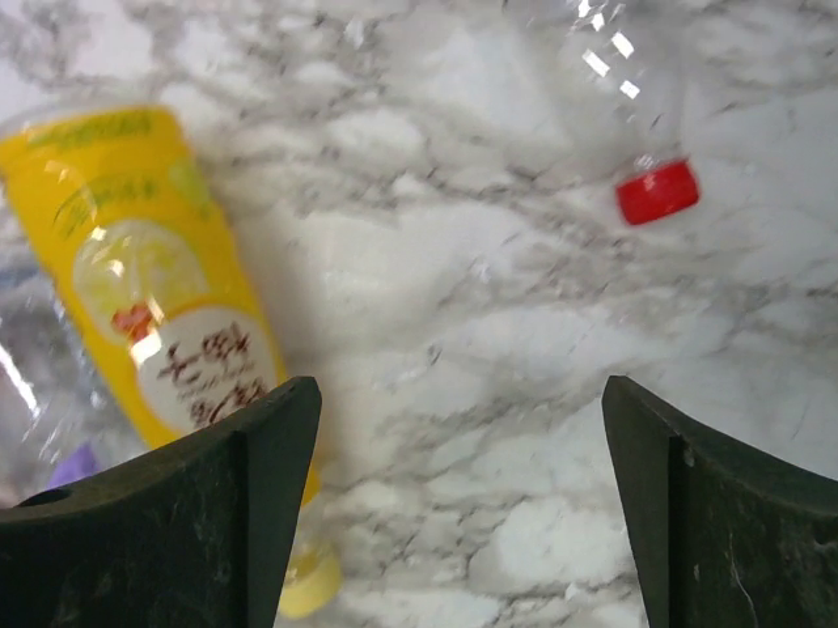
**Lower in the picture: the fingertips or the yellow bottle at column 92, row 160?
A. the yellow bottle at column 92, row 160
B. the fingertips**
B.

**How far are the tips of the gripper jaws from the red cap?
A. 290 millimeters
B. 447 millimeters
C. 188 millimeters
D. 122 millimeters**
D.

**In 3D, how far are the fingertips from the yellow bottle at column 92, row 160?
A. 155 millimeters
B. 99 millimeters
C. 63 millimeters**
A.

